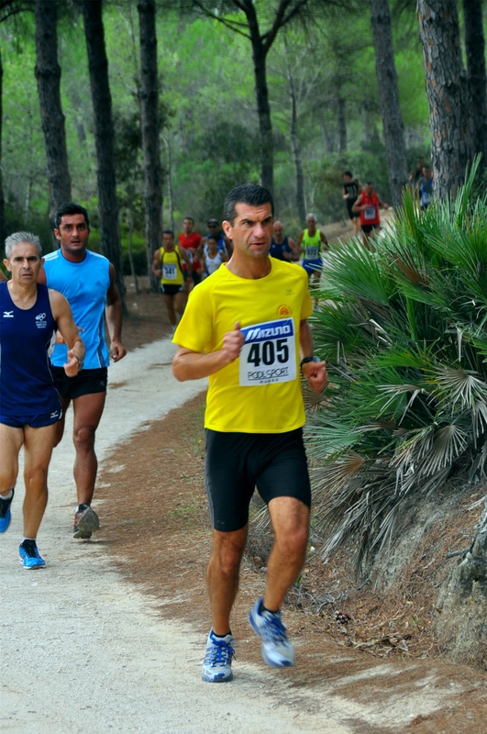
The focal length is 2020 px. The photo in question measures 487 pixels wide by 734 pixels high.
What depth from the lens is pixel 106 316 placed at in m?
15.6

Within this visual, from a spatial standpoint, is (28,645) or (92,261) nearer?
(28,645)

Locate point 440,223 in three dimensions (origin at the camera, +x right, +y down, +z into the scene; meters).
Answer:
(1.30, -0.95, 13.27)

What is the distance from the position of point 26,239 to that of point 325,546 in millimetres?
2843

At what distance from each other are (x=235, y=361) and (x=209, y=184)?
68.1m

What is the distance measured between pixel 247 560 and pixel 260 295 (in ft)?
17.3

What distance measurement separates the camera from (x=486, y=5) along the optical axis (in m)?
56.6

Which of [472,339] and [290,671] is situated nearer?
[290,671]

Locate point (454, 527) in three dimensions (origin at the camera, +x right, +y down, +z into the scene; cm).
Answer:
(118, 89, 1127)

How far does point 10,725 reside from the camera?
26.0 ft

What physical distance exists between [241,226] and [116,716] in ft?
6.81

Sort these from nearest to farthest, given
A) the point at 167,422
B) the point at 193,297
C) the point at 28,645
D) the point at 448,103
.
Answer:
the point at 193,297 < the point at 28,645 < the point at 448,103 < the point at 167,422

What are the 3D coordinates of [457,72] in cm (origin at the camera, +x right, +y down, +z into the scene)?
(202, -279, 1909)

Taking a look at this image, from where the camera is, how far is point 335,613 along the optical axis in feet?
39.5

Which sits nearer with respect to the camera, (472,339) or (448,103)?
(472,339)

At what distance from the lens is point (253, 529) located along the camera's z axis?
14500 millimetres

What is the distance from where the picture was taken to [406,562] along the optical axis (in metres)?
11.6

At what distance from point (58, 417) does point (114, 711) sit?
4651 mm

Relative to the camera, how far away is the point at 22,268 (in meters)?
12.2

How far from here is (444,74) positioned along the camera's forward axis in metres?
19.0

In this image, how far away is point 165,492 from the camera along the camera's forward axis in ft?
57.5

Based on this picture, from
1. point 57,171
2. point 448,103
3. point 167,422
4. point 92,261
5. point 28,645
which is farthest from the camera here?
point 57,171

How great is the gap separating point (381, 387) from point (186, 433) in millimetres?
10908
